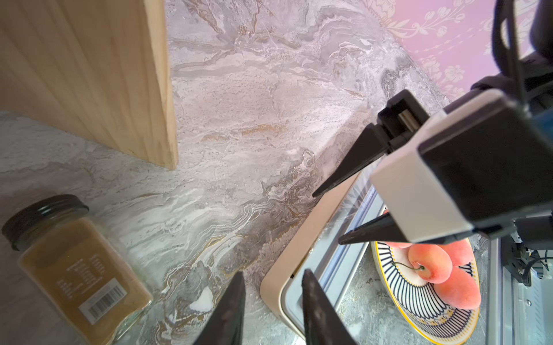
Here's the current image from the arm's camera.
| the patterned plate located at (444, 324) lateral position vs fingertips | right 9.0 in |
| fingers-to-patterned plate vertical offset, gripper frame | down 8.0 in |
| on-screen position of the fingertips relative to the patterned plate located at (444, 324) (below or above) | above |
